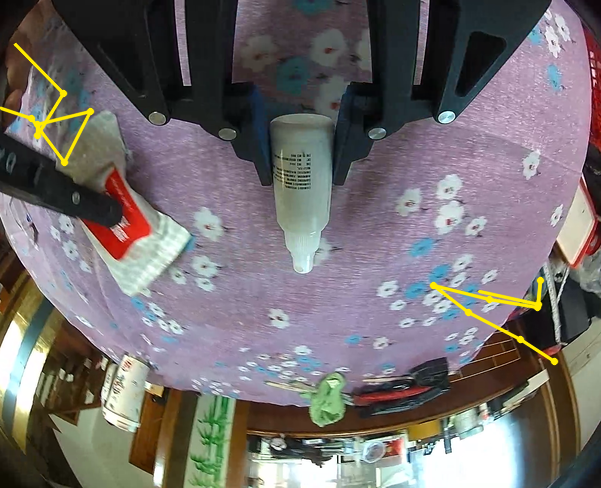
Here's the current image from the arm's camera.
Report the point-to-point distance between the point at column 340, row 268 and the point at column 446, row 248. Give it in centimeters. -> 8.9 cm.
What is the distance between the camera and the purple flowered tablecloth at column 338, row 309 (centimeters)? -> 21.2 cm.
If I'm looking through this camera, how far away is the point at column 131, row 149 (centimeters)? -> 11.9 cm.
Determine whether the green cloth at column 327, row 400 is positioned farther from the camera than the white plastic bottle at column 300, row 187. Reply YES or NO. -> YES.
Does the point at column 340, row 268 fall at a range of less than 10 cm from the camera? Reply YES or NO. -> NO.
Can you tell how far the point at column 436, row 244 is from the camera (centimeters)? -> 16.0 cm.
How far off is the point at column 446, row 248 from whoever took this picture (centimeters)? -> 16.2 cm.
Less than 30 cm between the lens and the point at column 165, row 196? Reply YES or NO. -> YES.
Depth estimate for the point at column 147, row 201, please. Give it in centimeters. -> 14.1 cm.
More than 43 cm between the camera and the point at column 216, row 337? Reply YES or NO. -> NO.
